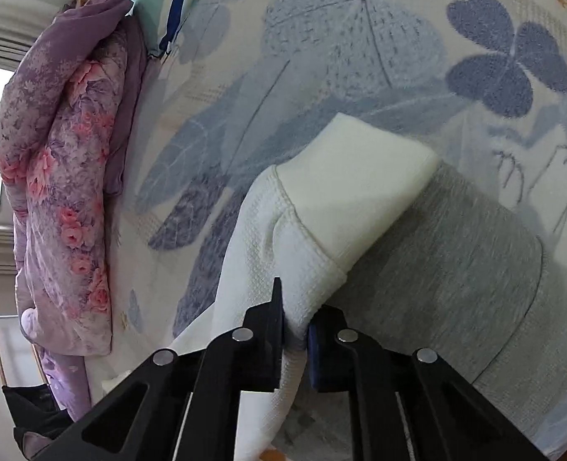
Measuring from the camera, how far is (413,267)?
12.8 cm

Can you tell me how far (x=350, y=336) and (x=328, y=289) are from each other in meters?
0.024

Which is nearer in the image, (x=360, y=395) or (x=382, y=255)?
(x=360, y=395)

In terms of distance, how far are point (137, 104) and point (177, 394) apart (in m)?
0.438

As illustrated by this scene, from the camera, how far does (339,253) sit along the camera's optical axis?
0.099 metres

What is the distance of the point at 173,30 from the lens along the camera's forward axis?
285mm

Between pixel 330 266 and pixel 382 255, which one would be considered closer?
pixel 330 266

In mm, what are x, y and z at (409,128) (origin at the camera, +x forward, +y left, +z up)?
(130, -75, 61)

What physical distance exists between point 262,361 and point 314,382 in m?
0.018

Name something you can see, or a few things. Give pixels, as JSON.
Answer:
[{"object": "ribbed cuff", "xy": [357, 193]}, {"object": "folded grey garment", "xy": [477, 276]}]

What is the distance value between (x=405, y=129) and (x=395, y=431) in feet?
0.485

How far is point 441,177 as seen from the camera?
12.4 cm

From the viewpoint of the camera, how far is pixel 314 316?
0.312ft

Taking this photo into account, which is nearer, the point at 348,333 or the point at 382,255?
the point at 348,333

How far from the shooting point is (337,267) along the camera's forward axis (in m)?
0.099

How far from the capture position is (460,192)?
0.390 ft

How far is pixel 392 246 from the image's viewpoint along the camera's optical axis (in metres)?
0.133

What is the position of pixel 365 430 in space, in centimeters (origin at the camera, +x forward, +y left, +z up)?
(4.2, -1.8, -4.5)
